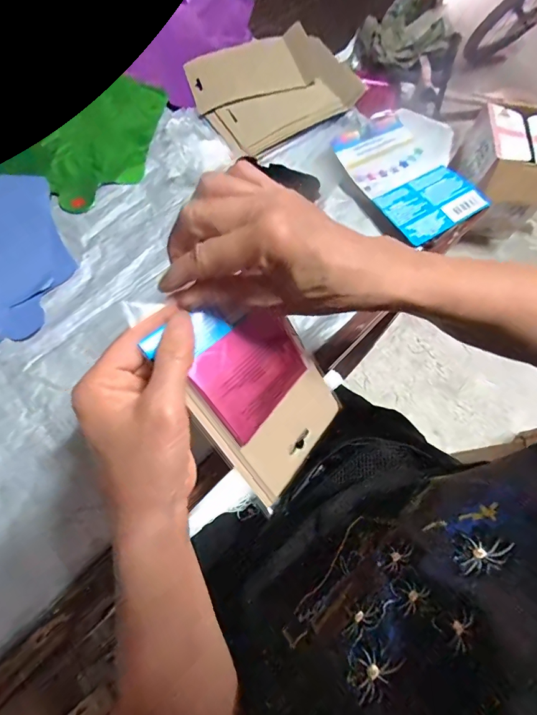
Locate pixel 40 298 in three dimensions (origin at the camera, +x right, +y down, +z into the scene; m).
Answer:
(-0.252, -0.065, 0.422)

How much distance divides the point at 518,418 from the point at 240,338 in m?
1.22

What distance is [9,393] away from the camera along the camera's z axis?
383 millimetres

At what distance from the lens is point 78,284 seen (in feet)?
1.41

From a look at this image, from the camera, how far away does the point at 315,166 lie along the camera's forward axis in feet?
1.58

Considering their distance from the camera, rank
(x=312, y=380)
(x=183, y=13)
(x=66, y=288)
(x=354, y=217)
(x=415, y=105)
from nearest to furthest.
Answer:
(x=312, y=380) → (x=66, y=288) → (x=354, y=217) → (x=183, y=13) → (x=415, y=105)

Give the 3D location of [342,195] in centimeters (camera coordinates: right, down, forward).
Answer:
(9.4, -20.5, 48.4)

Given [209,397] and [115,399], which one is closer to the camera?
[115,399]

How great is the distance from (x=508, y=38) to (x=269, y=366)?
2.15 meters

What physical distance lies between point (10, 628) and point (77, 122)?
0.59 m

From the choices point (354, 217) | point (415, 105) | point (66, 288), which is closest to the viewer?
point (66, 288)

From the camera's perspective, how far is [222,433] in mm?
269

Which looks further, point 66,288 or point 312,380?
point 66,288

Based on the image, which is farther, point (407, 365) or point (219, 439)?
point (407, 365)

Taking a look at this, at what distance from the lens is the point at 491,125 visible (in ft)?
3.47

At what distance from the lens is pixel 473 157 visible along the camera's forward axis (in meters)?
1.15

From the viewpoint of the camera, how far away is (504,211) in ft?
4.10

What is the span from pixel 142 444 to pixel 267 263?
122mm

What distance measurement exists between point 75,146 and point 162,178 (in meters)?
0.15

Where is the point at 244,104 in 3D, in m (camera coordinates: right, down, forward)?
(-0.032, -0.338, 0.510)

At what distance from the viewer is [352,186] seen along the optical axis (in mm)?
476

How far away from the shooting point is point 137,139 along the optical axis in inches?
20.47

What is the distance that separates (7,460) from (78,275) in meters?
0.21
